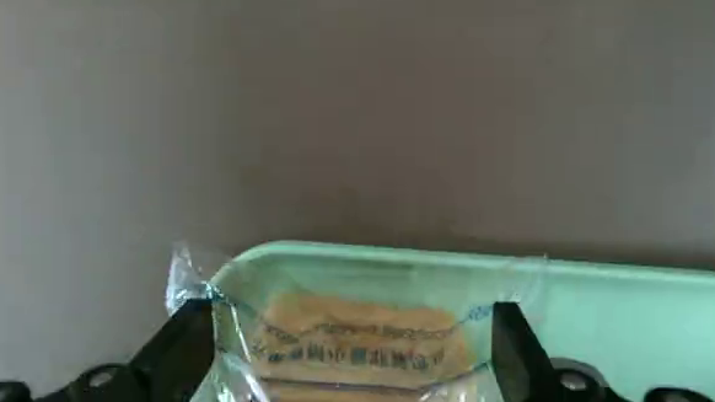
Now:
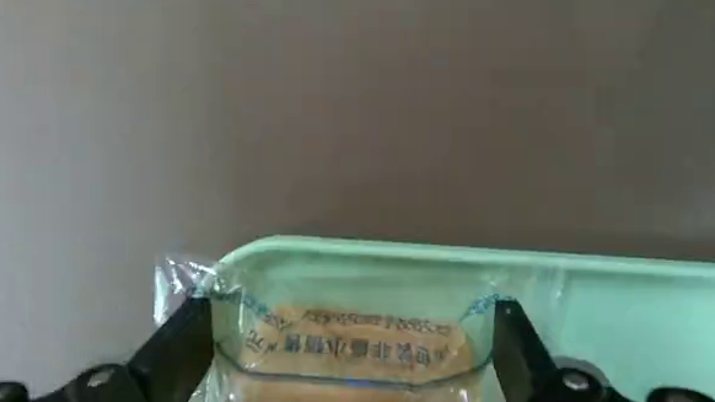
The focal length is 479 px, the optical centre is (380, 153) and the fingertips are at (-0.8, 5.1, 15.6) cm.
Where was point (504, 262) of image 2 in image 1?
[501, 267]
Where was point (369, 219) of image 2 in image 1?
[366, 226]
